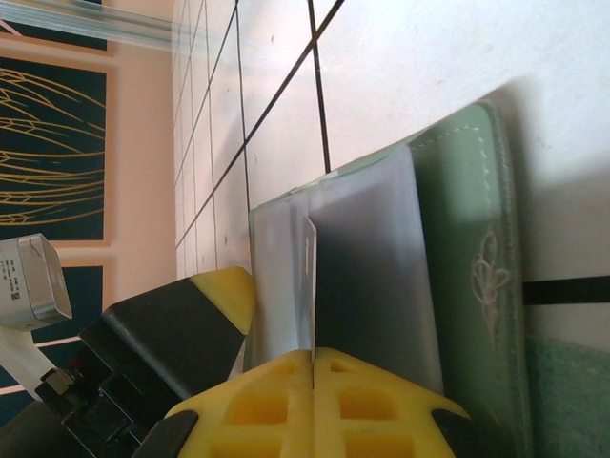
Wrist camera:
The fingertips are 2.3 cm off the table.
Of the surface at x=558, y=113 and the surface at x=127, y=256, the surface at x=558, y=113 is lower.
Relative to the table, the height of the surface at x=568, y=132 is 0.0 cm.
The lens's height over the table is 6.4 cm.
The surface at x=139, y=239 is 5.2 cm above the table.
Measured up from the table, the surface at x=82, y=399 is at 8.3 cm.
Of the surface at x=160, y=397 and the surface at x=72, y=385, the surface at x=72, y=385 is higher.
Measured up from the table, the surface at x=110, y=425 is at 7.2 cm.
